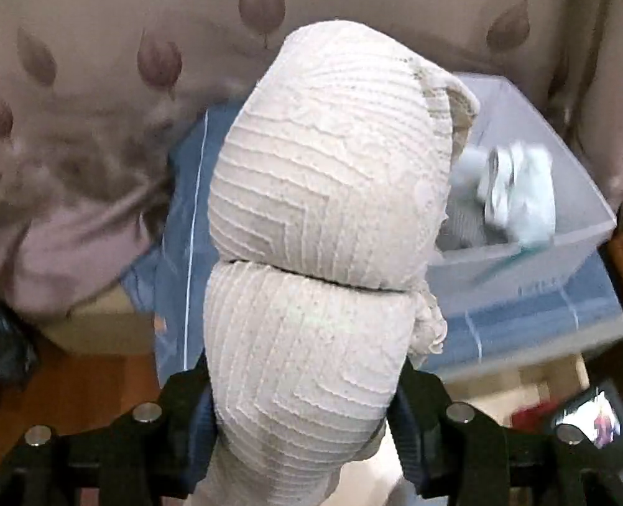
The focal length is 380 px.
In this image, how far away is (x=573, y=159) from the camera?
0.30 meters

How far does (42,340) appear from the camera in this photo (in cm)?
74.0

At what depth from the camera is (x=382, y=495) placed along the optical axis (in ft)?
1.17

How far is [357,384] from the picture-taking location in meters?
0.08

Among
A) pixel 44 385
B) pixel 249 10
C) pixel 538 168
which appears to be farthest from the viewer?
pixel 44 385

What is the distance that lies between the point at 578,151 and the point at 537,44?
159 millimetres

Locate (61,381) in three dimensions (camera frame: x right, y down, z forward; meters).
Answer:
(-0.558, 0.298, 0.693)

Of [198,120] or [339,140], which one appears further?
[198,120]

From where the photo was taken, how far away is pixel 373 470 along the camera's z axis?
0.37 metres

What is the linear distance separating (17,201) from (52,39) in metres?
0.34

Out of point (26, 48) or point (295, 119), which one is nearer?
point (295, 119)

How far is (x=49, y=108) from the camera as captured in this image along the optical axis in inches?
15.47

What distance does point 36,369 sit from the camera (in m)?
0.70

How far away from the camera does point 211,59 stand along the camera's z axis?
1.401 feet

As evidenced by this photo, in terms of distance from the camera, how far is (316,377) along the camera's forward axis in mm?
80

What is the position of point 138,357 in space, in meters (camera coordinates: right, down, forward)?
(-0.370, 0.230, 0.745)

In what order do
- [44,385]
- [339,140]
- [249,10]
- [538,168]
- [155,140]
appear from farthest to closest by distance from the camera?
[44,385], [155,140], [249,10], [538,168], [339,140]

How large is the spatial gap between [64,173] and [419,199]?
0.62 metres

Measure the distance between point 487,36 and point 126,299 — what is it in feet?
2.10

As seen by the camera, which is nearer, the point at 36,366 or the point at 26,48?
the point at 26,48

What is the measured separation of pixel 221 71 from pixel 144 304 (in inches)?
14.32

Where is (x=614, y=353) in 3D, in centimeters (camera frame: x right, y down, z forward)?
(41.6, 14.3, 39.0)

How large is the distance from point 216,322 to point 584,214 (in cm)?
35.5
